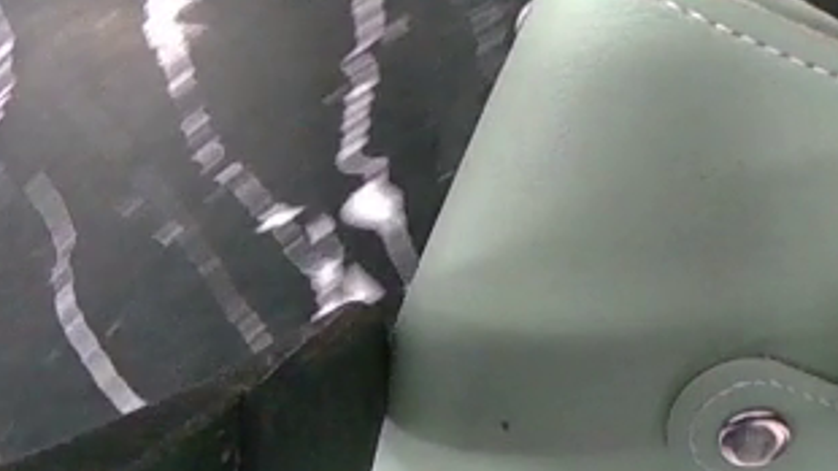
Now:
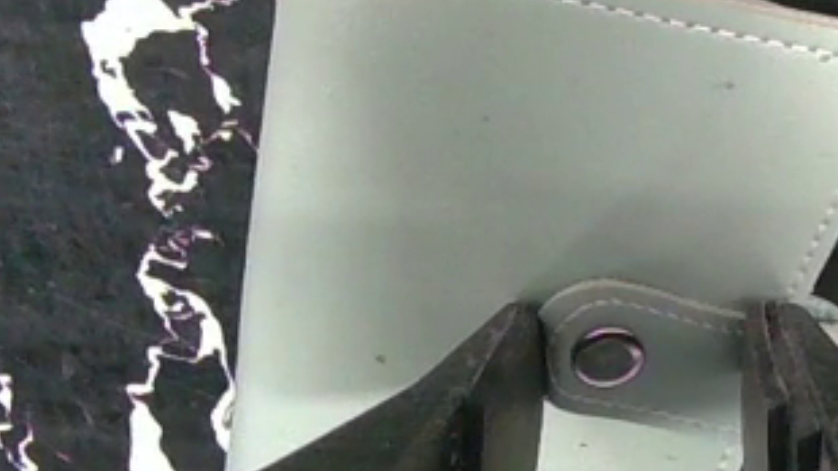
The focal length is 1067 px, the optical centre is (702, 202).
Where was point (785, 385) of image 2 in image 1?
on the gripper
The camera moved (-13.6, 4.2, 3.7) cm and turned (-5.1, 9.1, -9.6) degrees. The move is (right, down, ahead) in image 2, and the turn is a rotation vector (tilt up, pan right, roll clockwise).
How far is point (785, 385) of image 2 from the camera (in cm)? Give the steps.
In image 1: it moves with the camera, so can't triangulate
Estimated depth ≈ 11.1 cm
